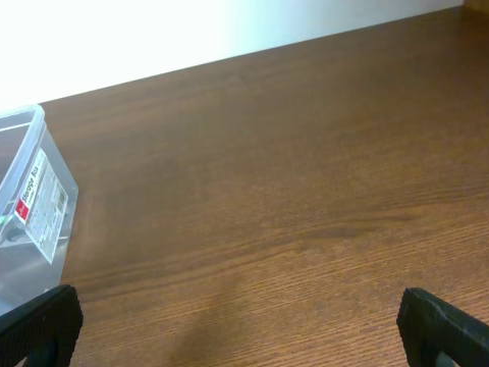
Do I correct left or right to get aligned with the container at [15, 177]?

It's left for the container.

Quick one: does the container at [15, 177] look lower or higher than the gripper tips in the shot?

In the shot, the container at [15, 177] appears higher than the gripper tips.

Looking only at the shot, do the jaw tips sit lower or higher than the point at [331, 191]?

The jaw tips are lower in the shot.

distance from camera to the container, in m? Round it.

Maybe 0.22 metres.

